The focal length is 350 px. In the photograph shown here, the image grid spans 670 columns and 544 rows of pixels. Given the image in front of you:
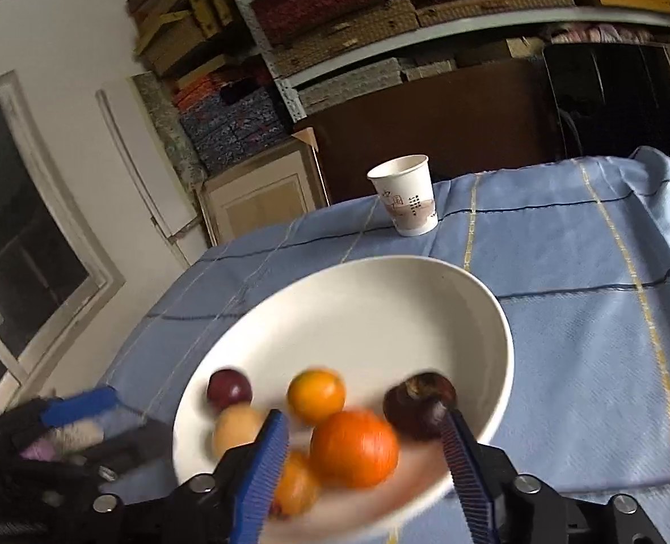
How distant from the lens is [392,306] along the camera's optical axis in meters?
0.297

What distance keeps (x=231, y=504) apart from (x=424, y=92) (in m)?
1.228

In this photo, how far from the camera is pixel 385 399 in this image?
0.197 meters

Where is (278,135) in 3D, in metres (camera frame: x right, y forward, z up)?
(-0.248, 1.423, 0.596)

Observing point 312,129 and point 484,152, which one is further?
point 312,129

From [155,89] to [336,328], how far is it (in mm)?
1719

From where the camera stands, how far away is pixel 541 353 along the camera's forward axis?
0.658ft

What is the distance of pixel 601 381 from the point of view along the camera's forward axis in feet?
0.528

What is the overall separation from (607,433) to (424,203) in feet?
1.015

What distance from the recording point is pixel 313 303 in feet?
1.101

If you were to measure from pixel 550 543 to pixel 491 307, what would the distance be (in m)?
0.175

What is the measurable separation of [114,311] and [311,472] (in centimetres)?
139.2

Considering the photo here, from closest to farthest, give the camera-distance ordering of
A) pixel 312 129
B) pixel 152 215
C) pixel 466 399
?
pixel 466 399 → pixel 312 129 → pixel 152 215

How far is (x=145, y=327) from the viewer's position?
1.707 ft

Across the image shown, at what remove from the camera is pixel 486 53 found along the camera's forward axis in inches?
37.66

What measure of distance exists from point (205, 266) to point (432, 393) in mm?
559

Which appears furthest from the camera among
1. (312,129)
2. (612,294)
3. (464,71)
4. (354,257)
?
(312,129)

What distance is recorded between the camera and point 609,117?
2.616 ft

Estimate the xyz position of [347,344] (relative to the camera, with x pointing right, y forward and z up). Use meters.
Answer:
(0.010, 0.287, -0.060)

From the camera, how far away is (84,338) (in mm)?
1084

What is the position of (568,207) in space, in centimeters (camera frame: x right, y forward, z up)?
(26.4, 33.5, 8.6)

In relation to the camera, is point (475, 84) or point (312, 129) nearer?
point (475, 84)

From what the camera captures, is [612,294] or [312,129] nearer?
[612,294]
